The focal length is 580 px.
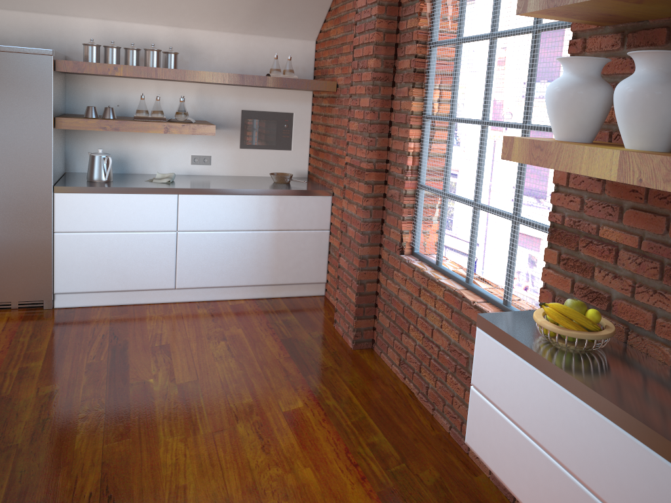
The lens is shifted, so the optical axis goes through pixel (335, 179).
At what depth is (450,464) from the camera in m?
2.55

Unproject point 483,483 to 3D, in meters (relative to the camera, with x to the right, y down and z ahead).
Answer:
(0.63, 1.28, 2.43)

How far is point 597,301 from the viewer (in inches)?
75.3

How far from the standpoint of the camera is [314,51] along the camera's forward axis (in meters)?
5.05

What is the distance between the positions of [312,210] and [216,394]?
1.78 metres

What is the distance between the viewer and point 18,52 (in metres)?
3.69

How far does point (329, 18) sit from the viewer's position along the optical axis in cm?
472

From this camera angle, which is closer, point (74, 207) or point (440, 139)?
point (440, 139)

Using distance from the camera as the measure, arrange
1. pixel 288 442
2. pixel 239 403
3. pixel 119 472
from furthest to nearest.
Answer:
pixel 239 403 > pixel 288 442 > pixel 119 472

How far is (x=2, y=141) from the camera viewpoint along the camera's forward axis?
3.74 m

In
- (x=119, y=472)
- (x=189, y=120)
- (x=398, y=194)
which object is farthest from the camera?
(x=189, y=120)

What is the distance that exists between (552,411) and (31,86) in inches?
141

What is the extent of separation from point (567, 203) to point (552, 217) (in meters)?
0.09

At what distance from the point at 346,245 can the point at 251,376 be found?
1.04m

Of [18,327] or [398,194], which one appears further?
[18,327]

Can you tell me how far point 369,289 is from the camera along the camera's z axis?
3.64 meters

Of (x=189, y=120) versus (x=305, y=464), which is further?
(x=189, y=120)

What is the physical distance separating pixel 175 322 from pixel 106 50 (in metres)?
1.99

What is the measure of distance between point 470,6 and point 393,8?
4866mm

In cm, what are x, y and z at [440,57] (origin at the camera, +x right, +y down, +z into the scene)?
(59, -69, 327)

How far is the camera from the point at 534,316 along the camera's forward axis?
5.86ft

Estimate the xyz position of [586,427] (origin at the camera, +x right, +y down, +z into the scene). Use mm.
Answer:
(648, 642, 1490)

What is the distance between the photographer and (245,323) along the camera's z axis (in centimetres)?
398
